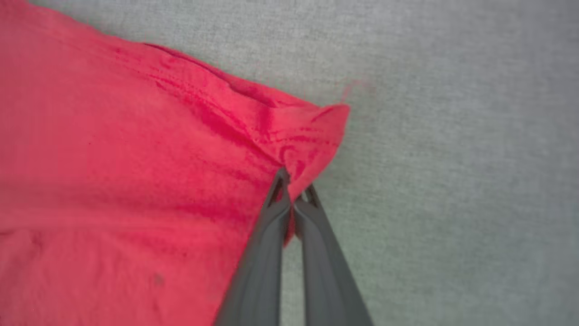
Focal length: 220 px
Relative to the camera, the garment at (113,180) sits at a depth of 0.137 m.
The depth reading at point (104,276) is 0.136 m.
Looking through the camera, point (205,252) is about 0.131 m away.
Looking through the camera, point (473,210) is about 0.129 m away.
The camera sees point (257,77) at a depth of 0.137 m.
